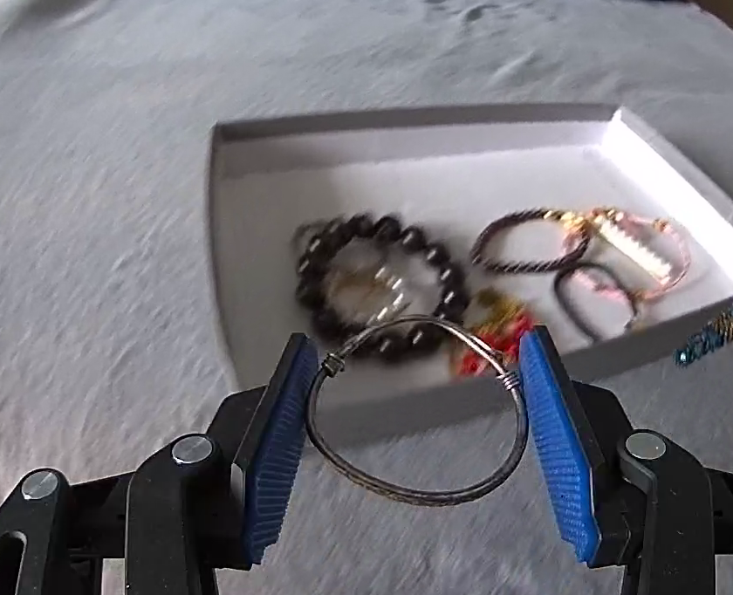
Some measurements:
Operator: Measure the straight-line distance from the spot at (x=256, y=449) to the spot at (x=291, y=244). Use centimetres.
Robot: approximately 19.5 centimetres
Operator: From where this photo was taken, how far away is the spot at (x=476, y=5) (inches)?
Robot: approximately 25.1 inches
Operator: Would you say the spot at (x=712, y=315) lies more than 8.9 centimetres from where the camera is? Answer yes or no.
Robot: yes
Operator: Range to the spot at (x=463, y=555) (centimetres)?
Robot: approximately 17.1 centimetres
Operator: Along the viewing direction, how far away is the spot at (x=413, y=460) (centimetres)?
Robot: approximately 19.7 centimetres
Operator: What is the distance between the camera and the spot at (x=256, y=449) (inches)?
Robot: approximately 3.3 inches
